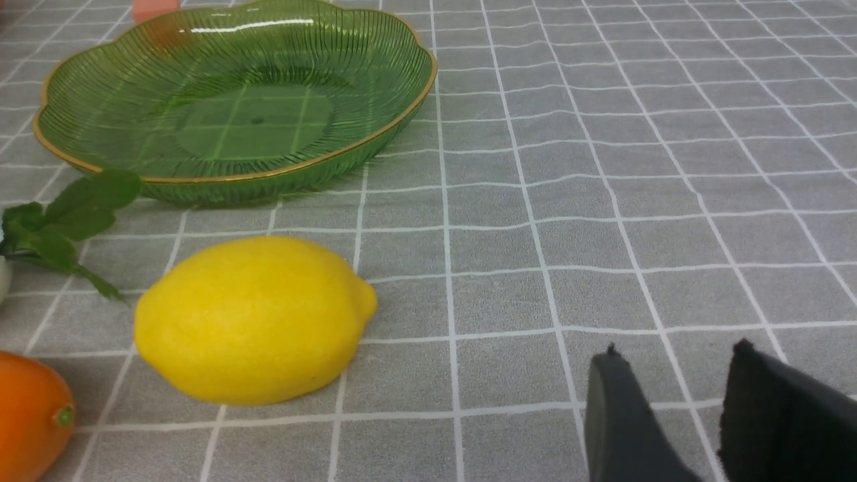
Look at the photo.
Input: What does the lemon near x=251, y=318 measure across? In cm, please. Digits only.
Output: 8.6
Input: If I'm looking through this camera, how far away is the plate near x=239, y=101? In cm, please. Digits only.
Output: 43.8
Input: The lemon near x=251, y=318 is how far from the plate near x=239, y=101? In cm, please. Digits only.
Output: 27.0
